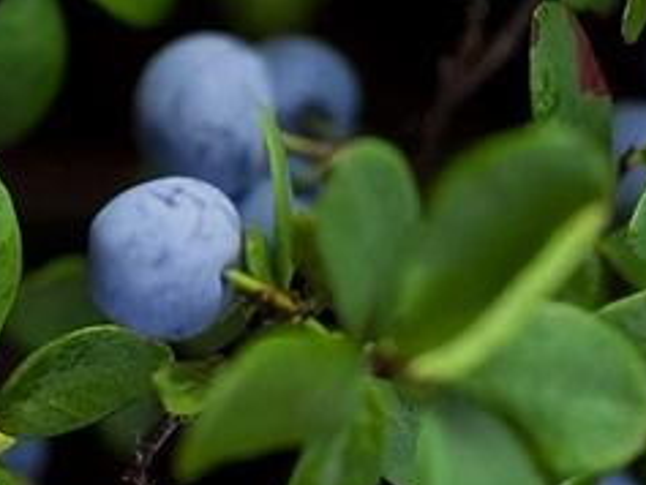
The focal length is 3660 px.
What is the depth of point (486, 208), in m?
0.189
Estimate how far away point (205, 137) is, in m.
0.255
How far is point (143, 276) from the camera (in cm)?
21.6
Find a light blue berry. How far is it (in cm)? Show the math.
Position in the image: (205, 110)
Edge pixels: (194, 34), (216, 186)
Span in pixels = √((216 - 194)² + (186 - 34)²) = 154 px
Physical span ≈ 1.1 cm
Distance = focal length · physical span / span in pixels = 3660 · 1.1 / 154 = 26.1 cm
